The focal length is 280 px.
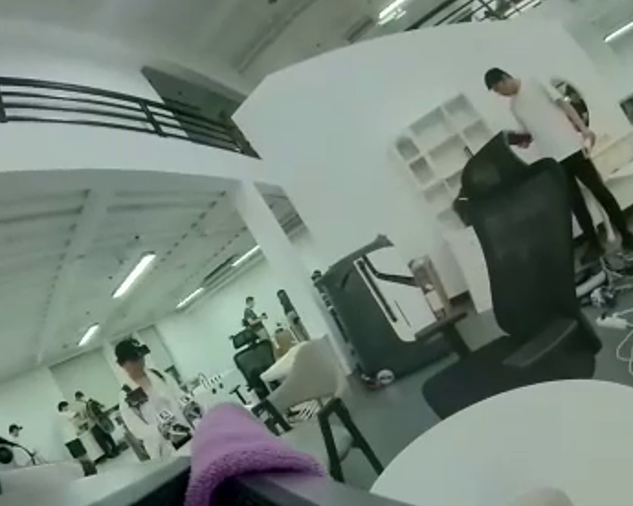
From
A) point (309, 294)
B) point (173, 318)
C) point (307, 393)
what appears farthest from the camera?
point (173, 318)

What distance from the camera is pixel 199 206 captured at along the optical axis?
11.353 ft

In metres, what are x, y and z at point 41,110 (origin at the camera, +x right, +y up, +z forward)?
(-1.971, 1.318, 1.489)

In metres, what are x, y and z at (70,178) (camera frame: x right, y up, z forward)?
(-1.451, 0.571, 1.332)

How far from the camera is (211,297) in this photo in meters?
5.170

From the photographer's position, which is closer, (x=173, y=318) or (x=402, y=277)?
(x=402, y=277)

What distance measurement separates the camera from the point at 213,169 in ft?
8.785

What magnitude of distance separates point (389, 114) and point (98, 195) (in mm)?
3049

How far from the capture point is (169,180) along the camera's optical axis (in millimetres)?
2155

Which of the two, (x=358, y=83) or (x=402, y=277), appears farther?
(x=358, y=83)

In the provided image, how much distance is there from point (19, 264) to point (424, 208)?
13.731 feet

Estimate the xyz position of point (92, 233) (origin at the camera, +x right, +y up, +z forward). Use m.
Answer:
(-1.939, 0.281, 2.013)

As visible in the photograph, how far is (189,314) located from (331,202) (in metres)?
3.368

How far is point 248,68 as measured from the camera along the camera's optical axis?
602.8cm

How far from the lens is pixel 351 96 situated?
336.6cm

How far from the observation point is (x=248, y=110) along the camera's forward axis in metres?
3.875

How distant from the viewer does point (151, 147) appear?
203.9 centimetres

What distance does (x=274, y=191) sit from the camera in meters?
3.876

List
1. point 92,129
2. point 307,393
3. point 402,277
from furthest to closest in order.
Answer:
point 402,277
point 92,129
point 307,393

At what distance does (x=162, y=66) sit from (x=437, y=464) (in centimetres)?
512.3

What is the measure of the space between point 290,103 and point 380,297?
2.734 meters

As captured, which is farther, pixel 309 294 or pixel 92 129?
pixel 309 294

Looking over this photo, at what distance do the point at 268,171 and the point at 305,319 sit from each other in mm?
2070
